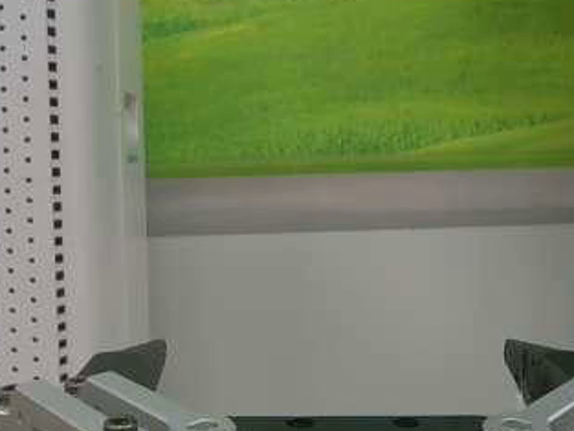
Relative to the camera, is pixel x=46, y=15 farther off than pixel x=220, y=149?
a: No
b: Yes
a
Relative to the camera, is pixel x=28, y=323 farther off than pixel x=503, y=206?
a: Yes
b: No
b
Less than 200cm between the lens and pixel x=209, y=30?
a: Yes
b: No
a
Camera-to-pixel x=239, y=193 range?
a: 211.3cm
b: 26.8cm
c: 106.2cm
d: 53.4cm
c
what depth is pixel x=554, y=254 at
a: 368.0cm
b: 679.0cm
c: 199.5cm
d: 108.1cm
d
